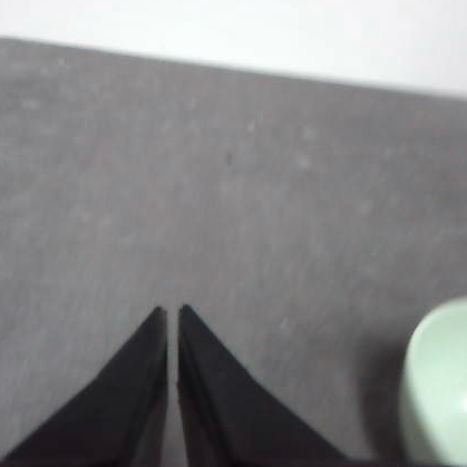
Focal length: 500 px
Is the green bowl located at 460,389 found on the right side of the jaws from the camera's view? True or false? true
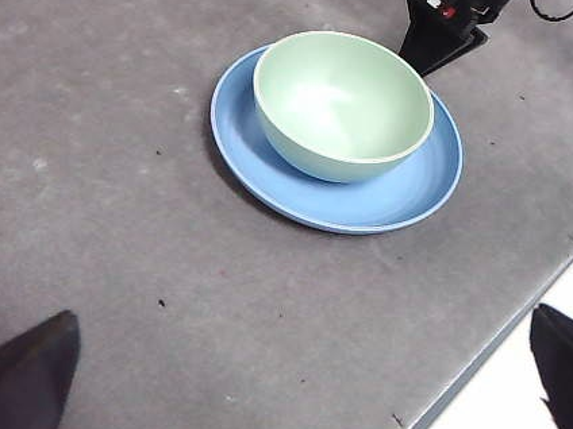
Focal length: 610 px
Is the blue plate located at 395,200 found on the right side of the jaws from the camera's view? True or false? true
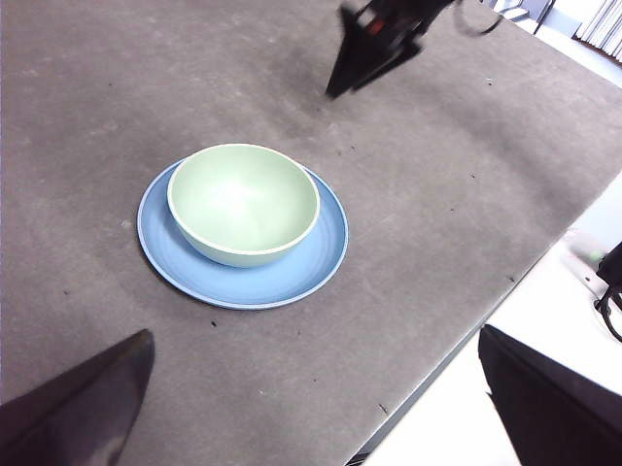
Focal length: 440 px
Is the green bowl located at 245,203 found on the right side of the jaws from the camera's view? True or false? false
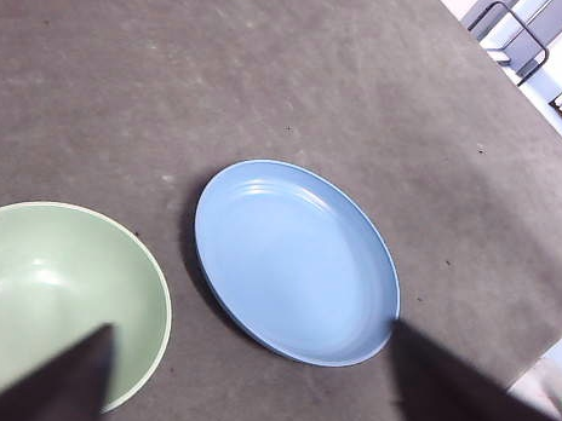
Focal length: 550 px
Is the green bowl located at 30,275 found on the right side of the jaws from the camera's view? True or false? false
